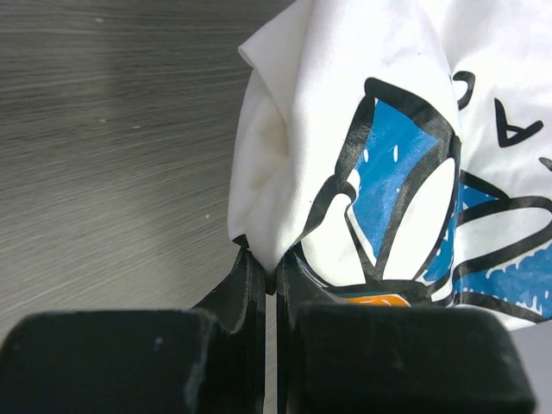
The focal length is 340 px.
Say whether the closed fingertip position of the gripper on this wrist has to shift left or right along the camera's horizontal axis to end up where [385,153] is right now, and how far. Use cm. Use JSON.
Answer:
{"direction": "right", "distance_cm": 4.6}

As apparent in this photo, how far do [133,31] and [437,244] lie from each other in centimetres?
21.9

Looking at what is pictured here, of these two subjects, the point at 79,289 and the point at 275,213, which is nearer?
the point at 275,213

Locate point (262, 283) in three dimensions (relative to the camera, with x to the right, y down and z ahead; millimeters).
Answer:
(-4, 22, 100)

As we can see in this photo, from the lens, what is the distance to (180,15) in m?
0.23

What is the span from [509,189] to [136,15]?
0.798 feet

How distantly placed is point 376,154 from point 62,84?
0.587ft

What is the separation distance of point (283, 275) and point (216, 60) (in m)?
0.21

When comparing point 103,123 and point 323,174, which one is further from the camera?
point 103,123

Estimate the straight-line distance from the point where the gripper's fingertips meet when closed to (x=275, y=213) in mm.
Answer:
39

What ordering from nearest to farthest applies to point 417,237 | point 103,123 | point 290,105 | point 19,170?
point 290,105 < point 417,237 < point 19,170 < point 103,123

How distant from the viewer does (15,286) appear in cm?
19.8

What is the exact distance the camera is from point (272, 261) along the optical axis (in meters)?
0.12

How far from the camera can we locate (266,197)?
11.7 cm

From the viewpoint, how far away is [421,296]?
0.18 m

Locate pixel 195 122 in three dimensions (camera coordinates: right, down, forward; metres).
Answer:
(-0.062, -0.066, 0.255)

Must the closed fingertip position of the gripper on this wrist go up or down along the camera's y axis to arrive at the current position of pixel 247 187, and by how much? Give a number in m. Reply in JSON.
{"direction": "up", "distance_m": 0.026}

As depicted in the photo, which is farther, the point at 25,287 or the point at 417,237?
the point at 25,287

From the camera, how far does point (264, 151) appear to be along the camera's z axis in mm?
123

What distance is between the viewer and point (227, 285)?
0.09m

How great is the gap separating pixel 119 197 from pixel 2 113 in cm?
7.8

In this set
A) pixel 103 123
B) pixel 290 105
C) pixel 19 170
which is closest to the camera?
pixel 290 105

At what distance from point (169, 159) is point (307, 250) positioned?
152 mm

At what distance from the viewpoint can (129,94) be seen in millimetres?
218

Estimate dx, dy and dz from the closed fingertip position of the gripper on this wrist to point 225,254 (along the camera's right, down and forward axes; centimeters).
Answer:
(-4.3, 2.3, 15.7)

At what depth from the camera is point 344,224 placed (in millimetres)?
141

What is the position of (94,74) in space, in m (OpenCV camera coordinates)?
(-0.110, -0.081, 0.201)
